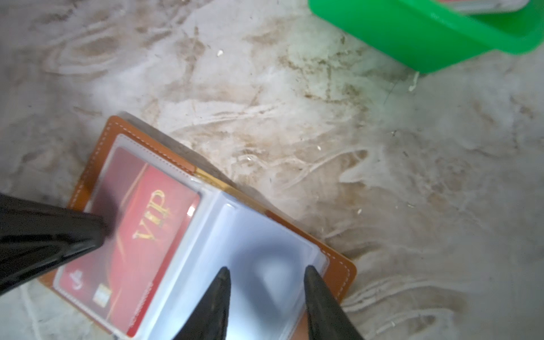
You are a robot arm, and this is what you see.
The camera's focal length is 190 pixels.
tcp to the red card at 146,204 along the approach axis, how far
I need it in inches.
0.8 inches
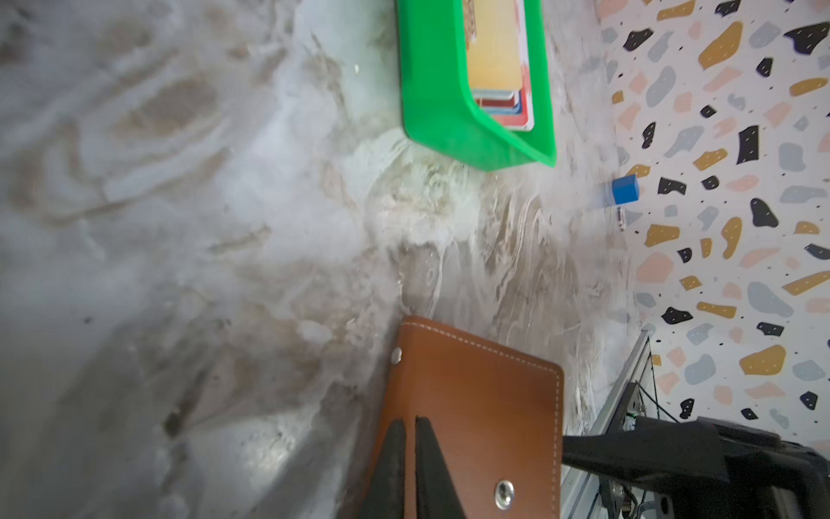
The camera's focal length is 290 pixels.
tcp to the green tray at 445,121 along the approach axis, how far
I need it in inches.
2.8 inches
